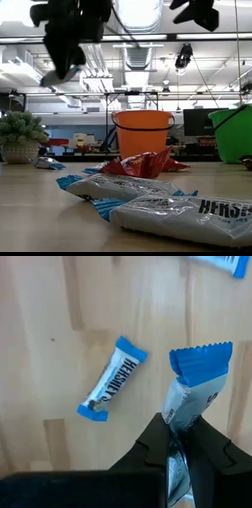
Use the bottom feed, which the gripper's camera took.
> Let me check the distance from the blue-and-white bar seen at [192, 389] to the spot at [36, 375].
About 0.204 m apart.
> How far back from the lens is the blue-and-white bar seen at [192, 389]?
Roughly 0.079 m.
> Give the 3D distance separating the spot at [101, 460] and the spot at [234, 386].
That's roughly 0.185 m.
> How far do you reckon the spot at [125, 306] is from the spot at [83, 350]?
Looks like 0.062 m.
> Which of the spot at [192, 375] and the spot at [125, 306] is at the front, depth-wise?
The spot at [192, 375] is in front.
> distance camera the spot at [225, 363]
About 0.084 m from the camera.
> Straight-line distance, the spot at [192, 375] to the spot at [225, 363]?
0.017 m or so.
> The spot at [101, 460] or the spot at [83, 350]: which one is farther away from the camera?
The spot at [101, 460] is further away.
